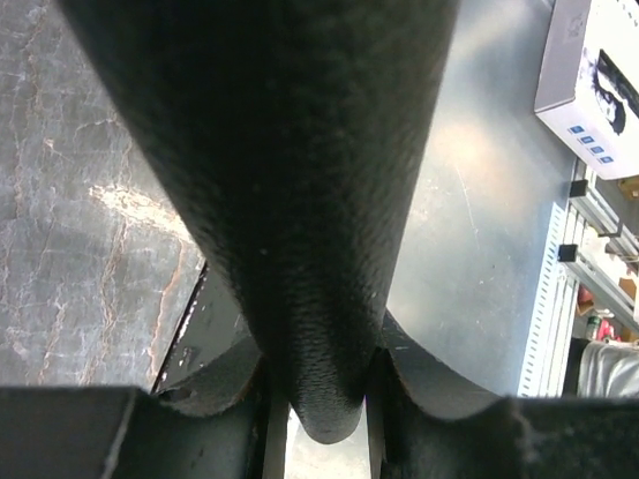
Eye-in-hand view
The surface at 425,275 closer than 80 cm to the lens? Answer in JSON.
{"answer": true}
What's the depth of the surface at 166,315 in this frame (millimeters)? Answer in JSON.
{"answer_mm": 325}
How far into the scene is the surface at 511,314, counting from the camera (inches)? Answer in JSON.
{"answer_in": 23.3}
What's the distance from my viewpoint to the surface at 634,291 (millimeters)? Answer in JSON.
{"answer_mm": 807}
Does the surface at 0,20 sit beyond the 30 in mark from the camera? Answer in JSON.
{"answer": false}
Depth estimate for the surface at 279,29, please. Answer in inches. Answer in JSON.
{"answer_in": 1.3}
